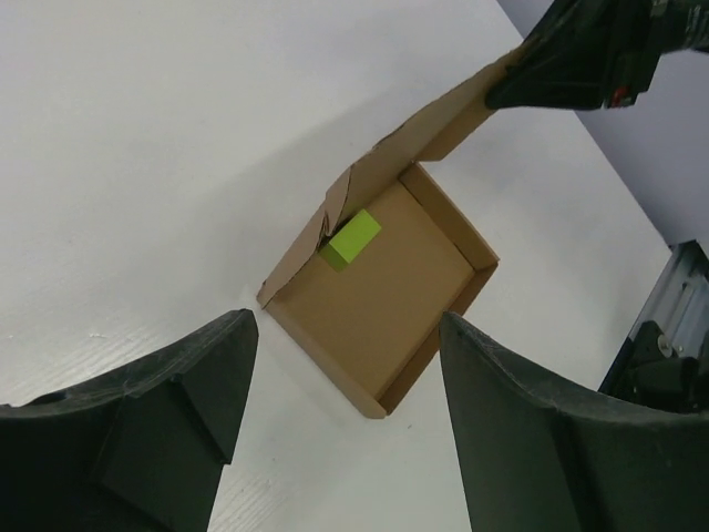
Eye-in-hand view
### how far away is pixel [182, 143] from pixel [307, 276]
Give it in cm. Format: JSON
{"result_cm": 14.8}

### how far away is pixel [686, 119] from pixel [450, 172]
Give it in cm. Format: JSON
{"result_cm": 38.3}

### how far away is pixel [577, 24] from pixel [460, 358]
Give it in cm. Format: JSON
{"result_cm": 25.6}

